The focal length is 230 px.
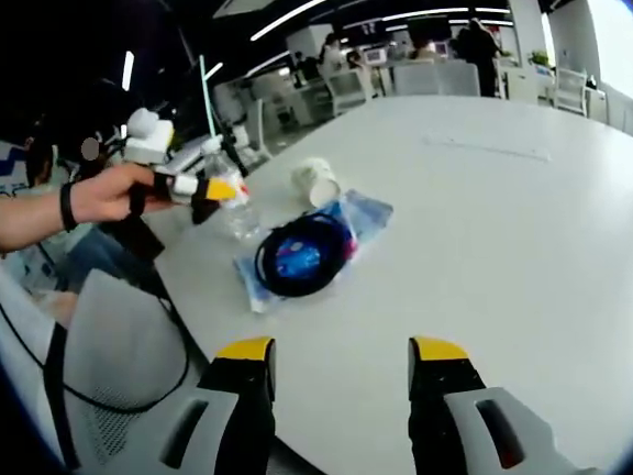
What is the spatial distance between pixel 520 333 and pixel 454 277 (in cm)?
9.5

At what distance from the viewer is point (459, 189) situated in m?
0.304

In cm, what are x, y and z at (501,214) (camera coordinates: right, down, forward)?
(24.5, -3.0, 23.7)

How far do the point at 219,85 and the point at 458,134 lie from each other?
16.260 ft

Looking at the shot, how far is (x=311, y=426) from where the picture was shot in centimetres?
15.0

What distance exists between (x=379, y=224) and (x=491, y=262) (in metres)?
0.149

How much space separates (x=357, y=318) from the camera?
8.60 inches

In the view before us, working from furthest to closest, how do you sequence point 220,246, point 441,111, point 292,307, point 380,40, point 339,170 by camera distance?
point 380,40
point 441,111
point 339,170
point 220,246
point 292,307

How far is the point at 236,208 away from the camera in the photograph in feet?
1.145

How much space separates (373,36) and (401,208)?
3.618 meters

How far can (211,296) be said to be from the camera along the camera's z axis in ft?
1.043

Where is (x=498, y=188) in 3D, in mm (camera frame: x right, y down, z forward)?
(278, -76, 273)

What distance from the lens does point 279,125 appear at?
4.189 metres

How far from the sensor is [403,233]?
0.924ft

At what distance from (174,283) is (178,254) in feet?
0.324

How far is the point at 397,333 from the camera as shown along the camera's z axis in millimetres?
191

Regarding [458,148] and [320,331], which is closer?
[320,331]

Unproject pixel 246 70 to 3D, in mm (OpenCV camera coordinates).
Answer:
(-1495, -3373, 3715)

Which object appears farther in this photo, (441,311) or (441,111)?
(441,111)

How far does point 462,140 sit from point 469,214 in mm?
277

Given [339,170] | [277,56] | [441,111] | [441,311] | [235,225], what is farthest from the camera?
[277,56]

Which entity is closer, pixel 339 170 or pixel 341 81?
pixel 339 170

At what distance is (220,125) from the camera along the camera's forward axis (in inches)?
25.32
